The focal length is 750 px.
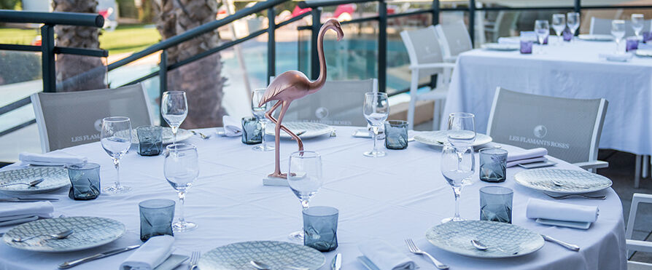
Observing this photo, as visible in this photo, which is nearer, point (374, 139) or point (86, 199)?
point (86, 199)

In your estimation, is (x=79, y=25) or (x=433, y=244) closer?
(x=433, y=244)

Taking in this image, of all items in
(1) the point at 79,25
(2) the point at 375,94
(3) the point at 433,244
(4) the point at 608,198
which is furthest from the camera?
(1) the point at 79,25

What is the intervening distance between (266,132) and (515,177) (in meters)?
0.99

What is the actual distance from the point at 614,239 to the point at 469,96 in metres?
3.38

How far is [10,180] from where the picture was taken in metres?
2.20

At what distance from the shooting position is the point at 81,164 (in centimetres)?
222

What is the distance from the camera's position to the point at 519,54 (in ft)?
16.7

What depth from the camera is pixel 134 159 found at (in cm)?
252

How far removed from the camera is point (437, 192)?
2.11 meters

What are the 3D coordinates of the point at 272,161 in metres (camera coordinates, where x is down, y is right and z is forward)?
(0.09, -0.18, 2.47)

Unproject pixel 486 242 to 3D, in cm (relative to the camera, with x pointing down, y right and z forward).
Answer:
(24, 35, 164)

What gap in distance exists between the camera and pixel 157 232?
171 cm

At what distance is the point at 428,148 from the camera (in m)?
2.68

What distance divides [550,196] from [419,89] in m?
4.95

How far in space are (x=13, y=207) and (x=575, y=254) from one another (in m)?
1.32

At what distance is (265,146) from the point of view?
2666 millimetres

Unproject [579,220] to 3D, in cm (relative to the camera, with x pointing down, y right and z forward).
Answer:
(21, 61, 178)

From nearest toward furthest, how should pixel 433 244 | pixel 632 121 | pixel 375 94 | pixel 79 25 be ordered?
pixel 433 244 → pixel 375 94 → pixel 79 25 → pixel 632 121

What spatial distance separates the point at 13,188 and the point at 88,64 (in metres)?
2.08

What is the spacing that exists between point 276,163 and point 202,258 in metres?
0.67

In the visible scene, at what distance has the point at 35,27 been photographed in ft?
65.9
